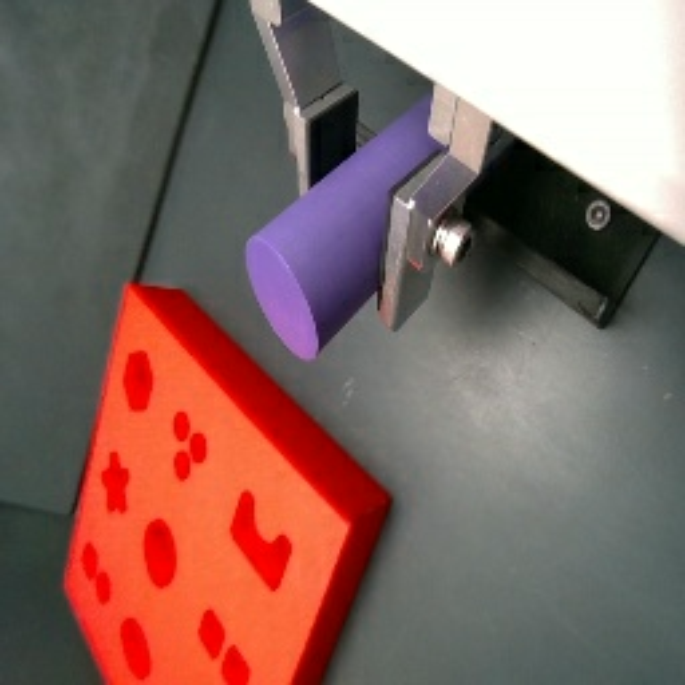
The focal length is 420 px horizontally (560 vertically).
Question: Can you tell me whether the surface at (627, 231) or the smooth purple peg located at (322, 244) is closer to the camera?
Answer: The smooth purple peg located at (322, 244)

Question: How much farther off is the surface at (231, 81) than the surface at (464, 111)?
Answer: 229 millimeters

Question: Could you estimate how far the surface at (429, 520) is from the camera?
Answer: 240 millimeters

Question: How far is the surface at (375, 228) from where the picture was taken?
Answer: 141 millimeters

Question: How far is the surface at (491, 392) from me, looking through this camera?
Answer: 221 millimeters

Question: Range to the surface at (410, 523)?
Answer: 246 millimeters

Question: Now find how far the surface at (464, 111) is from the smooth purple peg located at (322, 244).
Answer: 50 millimeters

